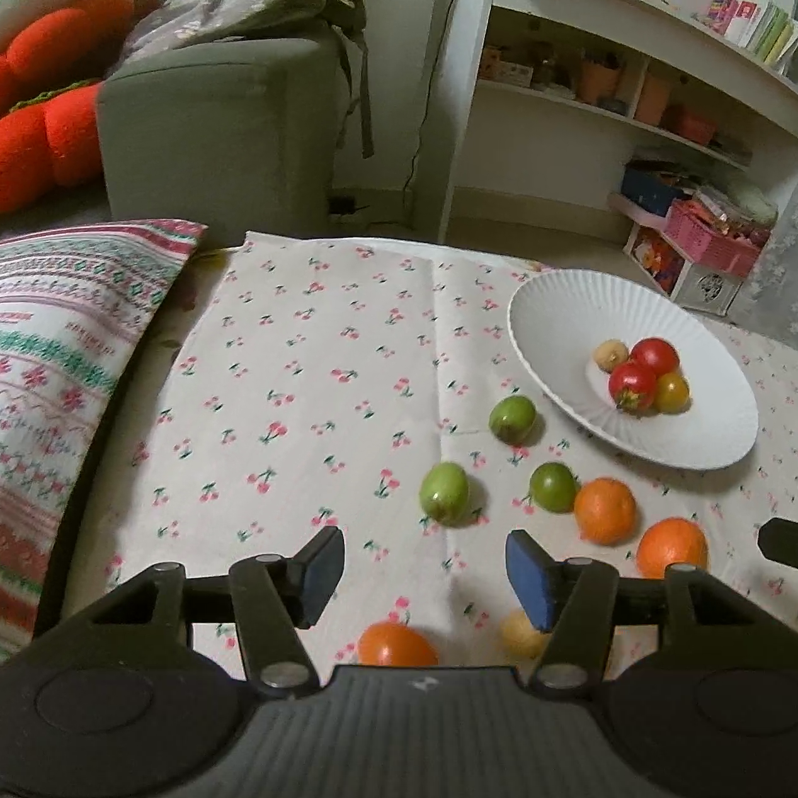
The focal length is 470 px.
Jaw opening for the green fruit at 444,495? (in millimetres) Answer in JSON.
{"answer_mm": 26}
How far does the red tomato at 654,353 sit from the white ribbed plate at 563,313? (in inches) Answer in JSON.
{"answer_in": 3.1}
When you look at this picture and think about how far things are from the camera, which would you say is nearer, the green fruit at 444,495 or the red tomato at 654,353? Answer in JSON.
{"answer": "green fruit"}
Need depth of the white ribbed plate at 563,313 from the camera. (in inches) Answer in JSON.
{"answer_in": 14.0}
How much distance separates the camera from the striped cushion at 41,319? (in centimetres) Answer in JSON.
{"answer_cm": 21.9}
